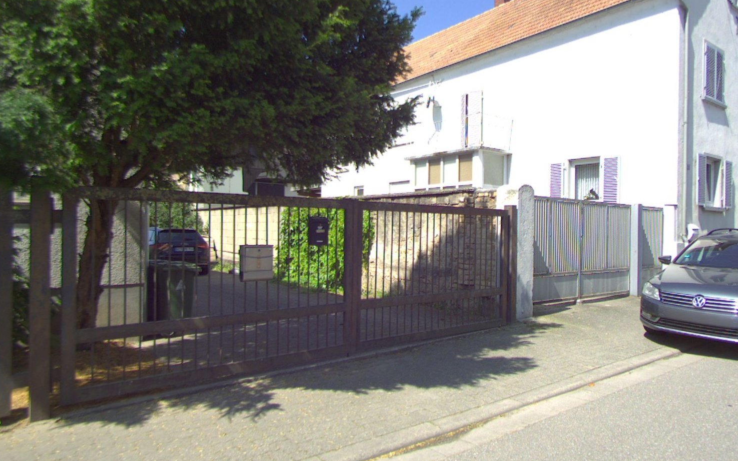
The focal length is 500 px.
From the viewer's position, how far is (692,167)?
1138 centimetres

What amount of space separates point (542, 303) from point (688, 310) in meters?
2.71

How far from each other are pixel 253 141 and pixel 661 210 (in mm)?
10158

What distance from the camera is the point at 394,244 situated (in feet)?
32.8

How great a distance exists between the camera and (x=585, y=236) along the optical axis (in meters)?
9.22

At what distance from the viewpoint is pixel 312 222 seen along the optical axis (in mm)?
5245

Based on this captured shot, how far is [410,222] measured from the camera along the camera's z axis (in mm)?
9600

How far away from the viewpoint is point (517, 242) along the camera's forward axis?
7354 millimetres

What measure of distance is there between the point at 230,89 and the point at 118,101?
2.78 feet

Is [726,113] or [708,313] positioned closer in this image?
[708,313]

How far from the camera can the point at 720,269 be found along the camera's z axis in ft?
21.0

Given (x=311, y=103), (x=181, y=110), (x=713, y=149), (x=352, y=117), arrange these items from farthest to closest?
(x=713, y=149) > (x=352, y=117) > (x=311, y=103) > (x=181, y=110)

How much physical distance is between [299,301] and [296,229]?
11.6 ft

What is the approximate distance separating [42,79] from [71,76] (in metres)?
0.64

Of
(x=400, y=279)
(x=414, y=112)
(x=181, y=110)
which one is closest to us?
(x=181, y=110)

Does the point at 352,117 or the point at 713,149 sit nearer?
the point at 352,117

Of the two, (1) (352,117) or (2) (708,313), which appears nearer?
(1) (352,117)

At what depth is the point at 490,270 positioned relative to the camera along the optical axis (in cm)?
806

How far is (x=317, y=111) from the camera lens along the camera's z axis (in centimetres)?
435

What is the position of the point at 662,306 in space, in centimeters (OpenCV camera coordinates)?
(376, 94, 626)

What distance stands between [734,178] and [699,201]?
2138 mm

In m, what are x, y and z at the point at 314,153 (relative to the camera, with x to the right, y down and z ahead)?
(-0.51, -0.70, 4.71)

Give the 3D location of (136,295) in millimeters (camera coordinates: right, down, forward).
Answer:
(-2838, 758, 6176)
